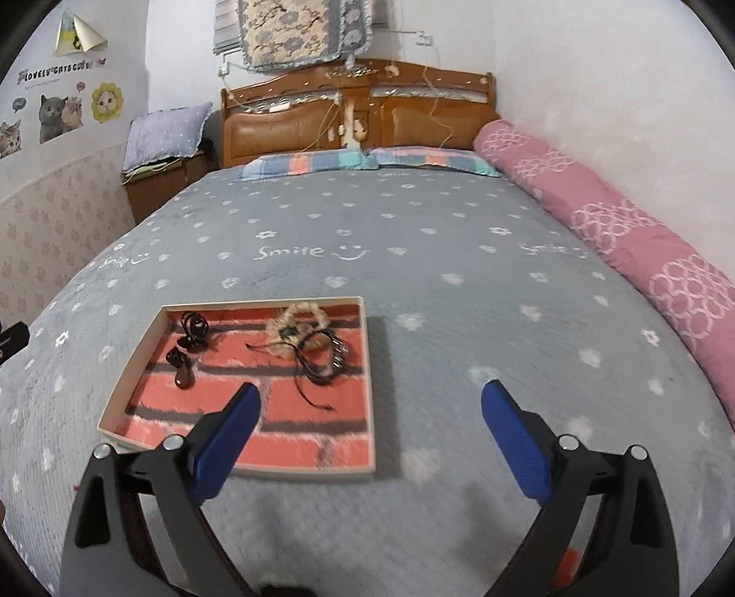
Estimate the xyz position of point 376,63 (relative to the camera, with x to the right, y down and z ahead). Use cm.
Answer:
(5.2, -146.4, 134.9)

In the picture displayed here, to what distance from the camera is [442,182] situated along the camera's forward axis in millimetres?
1072

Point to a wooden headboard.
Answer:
(360, 111)

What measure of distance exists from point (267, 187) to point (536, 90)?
1.42 meters

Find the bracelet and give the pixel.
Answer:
[324, 356]

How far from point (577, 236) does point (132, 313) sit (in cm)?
114.0

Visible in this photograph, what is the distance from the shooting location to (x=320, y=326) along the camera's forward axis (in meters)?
0.38

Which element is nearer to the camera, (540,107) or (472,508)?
(472,508)

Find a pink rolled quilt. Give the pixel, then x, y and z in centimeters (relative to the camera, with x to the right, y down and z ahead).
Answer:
[602,214], at (67.5, -24.4, 59.4)

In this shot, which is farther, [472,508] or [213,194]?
[213,194]

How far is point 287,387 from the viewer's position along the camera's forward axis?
31.5 cm

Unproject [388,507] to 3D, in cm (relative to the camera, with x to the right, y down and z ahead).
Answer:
(1.8, 18.5, 20.6)

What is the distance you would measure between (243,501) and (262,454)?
57mm

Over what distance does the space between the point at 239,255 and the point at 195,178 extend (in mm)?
1352

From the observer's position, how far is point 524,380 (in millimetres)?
308

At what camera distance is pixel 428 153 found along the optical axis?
131.6 cm

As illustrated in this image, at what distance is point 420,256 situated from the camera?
22.37 inches

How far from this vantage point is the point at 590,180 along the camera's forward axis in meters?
0.72

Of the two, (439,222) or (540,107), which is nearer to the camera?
(439,222)

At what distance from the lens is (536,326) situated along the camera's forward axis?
38.2cm
